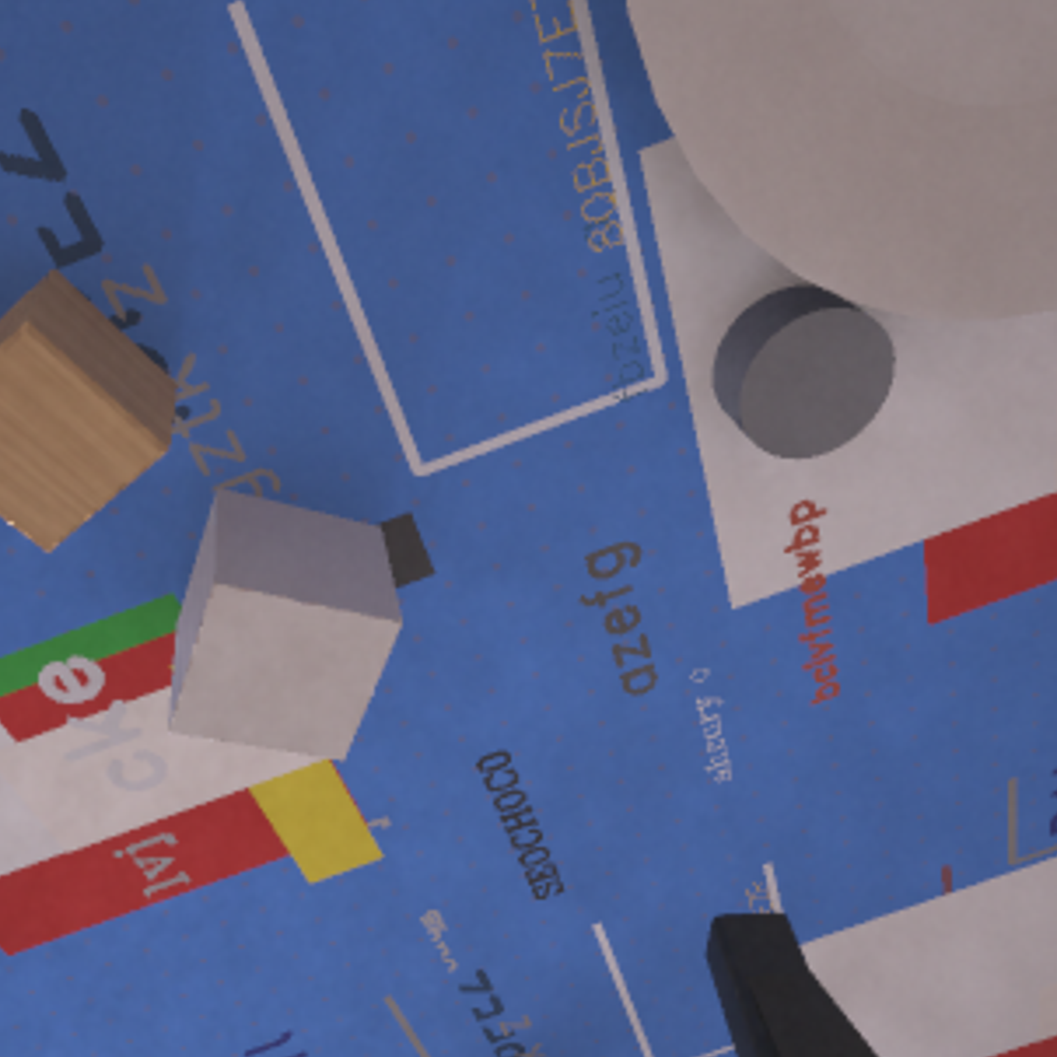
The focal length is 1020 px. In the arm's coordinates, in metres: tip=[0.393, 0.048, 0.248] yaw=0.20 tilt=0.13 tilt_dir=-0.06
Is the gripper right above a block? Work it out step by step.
Block: at (281, 628)
Going straight down, the gripper lands at: (276, 366)
Offset right in the image: about -0.005 m
Offset up in the image: about -0.044 m
Image right, in the arm's axes = (cos(yaw), sin(yaw)) = (cos(0.20), sin(0.20)) = (0.980, 0.199)
Image up, in the arm's axes = (-sin(yaw), cos(yaw)) = (-0.199, 0.980)
Move = offset right * image right + offset up * image up = -0.005 * (0.980, 0.199) + (-0.044) * (-0.199, 0.980) = (0.004, -0.044) m
Target = tip + move = (0.393, 0.048) + (0.004, -0.044) = (0.397, 0.004) m
Distance to move = sqrt(0.004^2 + (-0.044)^2) = 0.044 m
Lined up (within 0.02 m)? 0.044 >= 0.02, so no
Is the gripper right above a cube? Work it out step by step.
Cube: at (47, 414)
Going straight down, the gripper lands at: (276, 366)
Offset right in the image: about -0.045 m
Offset up in the image: about 0.008 m, ignoring height (the point only appears below the landing spot because of the viewpoint)
Image right, in the arm's axes = (cos(yaw), sin(yaw)) = (cos(0.20), sin(0.20)) = (0.980, 0.199)
Image up, in the arm's axes = (-sin(yaw), cos(yaw)) = (-0.199, 0.980)
Move = offset right * image right + offset up * image up = -0.045 * (0.980, 0.199) + 0.008 * (-0.199, 0.980) = (-0.046, -0.001) m
Target = tip + move = (0.393, 0.048) + (-0.046, -0.001) = (0.347, 0.047) m
Distance to move = sqrt((-0.046)^2 + (-0.001)^2) = 0.046 m
Lined up (within 0.02 m)? 0.046 >= 0.02, so no
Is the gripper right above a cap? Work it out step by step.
Cap: at (803, 372)
Going straight down, the gripper lands at: (276, 366)
Offset right in the image: about 0.123 m
Offset up in the image: about -0.006 m
Image right, in the arm's axes = (cos(yaw), sin(yaw)) = (cos(0.20), sin(0.20)) = (0.980, 0.199)
Image up, in the arm's axes = (-sin(yaw), cos(yaw)) = (-0.199, 0.980)
Move = offset right * image right + offset up * image up = 0.123 * (0.980, 0.199) + (-0.006) * (-0.199, 0.980) = (0.122, 0.019) m
Target = tip + move = (0.393, 0.048) + (0.122, 0.019) = (0.515, 0.067) m
Distance to move = sqrt(0.122^2 + 0.019^2) = 0.123 m
Lined up (within 0.02 m)? 0.123 >= 0.02, so no
